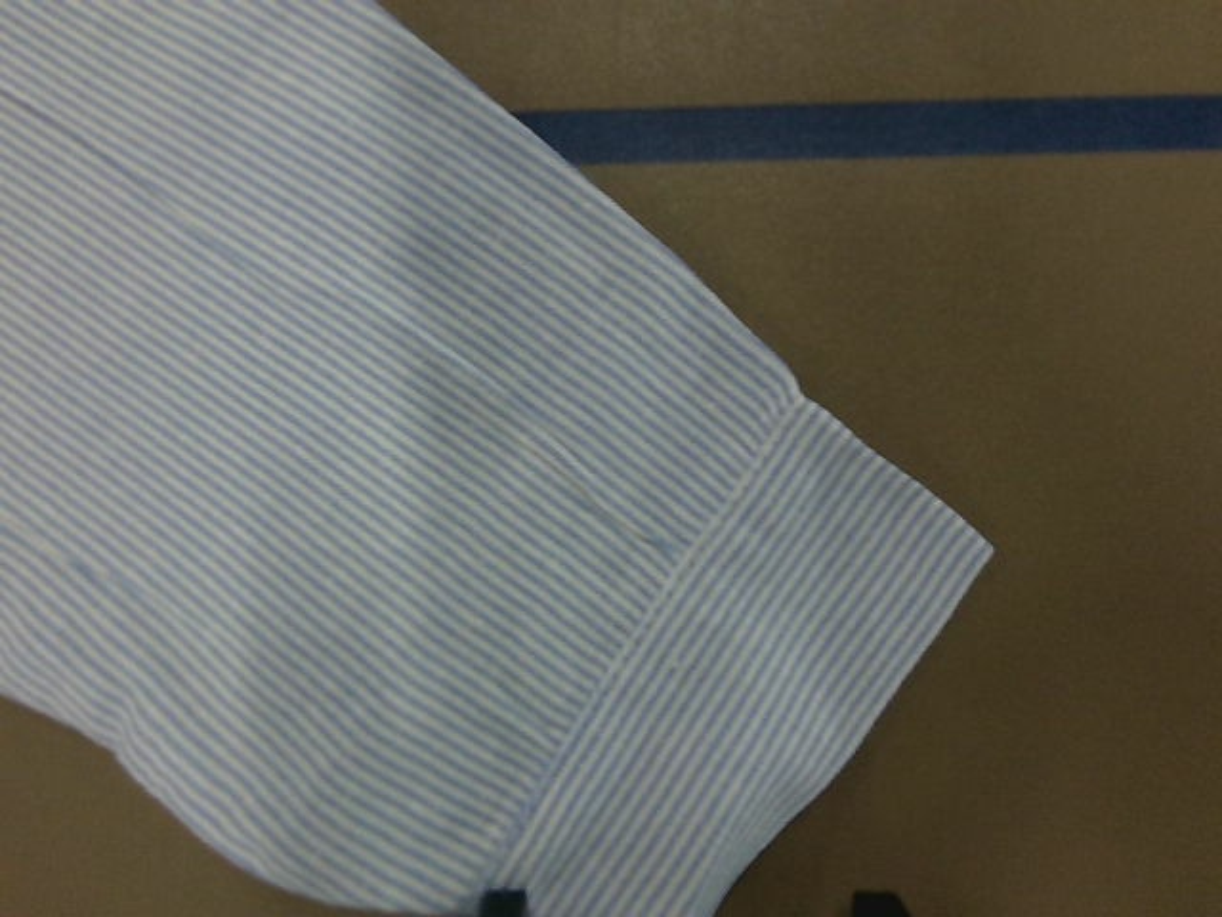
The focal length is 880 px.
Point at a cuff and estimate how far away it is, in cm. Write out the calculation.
Location: (766, 633)
Edge pixels: (638, 633), (835, 772)
Apparent span = sqrt((835 - 638)^2 + (772 - 633)^2) = 241 px
True span: about 4.2 cm
Distance from the camera = focal length * true span / apparent span = 880 * 4.2 / 241 = 15.3 cm
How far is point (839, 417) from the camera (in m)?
0.16
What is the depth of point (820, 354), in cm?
15.9
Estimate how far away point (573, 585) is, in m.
0.16
